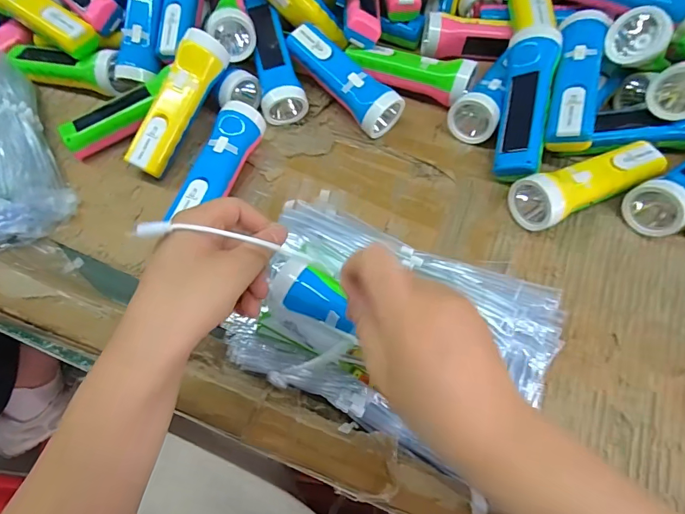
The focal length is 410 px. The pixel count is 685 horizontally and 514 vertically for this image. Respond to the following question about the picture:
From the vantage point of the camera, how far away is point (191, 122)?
0.462 meters

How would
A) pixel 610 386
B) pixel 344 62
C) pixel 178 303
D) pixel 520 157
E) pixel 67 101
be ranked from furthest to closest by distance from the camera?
pixel 67 101 > pixel 344 62 > pixel 520 157 > pixel 610 386 > pixel 178 303

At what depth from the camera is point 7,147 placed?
461 millimetres

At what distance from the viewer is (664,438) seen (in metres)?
0.349

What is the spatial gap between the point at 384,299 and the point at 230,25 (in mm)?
423

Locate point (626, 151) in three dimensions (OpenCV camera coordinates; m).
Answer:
(0.291, -0.108, 0.451)

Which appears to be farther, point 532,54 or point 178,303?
point 532,54

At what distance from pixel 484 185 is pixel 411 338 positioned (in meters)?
0.309

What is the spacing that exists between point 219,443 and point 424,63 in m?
0.531

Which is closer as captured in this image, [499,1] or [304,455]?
[304,455]

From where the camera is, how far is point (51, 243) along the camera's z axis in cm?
42.5

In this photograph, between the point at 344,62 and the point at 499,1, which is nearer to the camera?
the point at 344,62

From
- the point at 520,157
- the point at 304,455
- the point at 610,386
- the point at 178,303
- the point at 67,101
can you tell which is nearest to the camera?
the point at 178,303

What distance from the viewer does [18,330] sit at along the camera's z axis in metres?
0.378

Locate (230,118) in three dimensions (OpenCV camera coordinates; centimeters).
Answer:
(-12.3, -15.1, 44.8)

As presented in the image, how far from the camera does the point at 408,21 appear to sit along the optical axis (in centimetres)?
57.2

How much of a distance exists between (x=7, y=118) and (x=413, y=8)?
514 mm

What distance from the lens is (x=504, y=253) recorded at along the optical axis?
425mm

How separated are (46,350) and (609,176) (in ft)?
1.888

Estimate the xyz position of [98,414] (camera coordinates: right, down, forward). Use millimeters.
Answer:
(-128, 83, 208)

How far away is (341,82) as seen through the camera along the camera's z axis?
19.01 inches

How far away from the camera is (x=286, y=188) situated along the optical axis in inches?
18.14

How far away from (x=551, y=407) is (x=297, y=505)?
0.923ft
